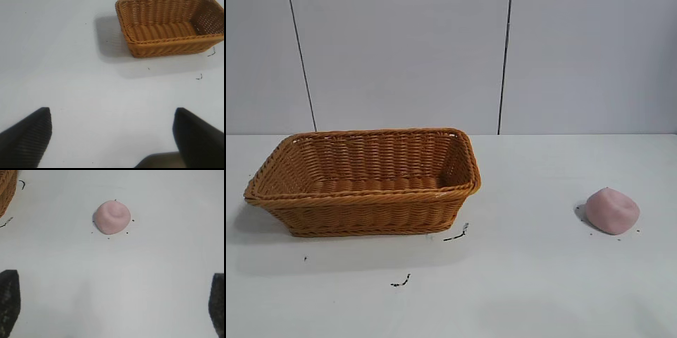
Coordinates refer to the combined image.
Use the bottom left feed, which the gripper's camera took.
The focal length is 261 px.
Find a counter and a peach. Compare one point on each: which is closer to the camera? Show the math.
Counter: at (165, 274), depth ≈ 41.6 cm
Peach: at (112, 217), depth ≈ 46.3 cm
Comparison: 41.6 < 46.3
Closer: counter
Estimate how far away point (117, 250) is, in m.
0.45
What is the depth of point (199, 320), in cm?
36.3
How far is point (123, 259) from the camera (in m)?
0.43
